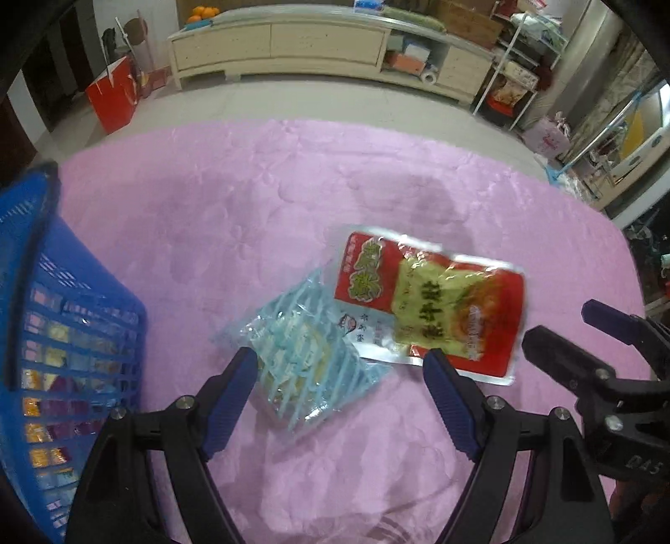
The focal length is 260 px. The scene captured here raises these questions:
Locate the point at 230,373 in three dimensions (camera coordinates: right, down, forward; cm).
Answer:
(-4.3, 3.6, 9.0)

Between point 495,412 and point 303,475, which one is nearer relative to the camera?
point 495,412

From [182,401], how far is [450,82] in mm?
1534

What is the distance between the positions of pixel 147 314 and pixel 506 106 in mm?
1665

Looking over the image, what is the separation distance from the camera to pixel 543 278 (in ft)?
0.65

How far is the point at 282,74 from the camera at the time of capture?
991mm

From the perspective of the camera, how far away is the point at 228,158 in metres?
0.20

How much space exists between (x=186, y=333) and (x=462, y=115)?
58.87 inches

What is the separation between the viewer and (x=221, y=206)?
0.18 meters

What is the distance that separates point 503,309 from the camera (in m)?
0.14

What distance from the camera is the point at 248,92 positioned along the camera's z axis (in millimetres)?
902

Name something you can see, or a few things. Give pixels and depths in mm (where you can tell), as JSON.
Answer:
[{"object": "blue basket", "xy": [63, 293]}, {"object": "light blue snack bag", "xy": [302, 356], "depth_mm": 125}]

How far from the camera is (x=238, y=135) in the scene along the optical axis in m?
0.21

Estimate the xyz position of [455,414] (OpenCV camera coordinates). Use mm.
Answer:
(40, 47, 74)

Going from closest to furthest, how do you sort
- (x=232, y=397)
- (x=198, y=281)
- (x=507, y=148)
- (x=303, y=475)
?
(x=232, y=397) → (x=303, y=475) → (x=198, y=281) → (x=507, y=148)

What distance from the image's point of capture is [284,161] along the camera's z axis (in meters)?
0.20

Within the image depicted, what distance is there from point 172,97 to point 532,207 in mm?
1570
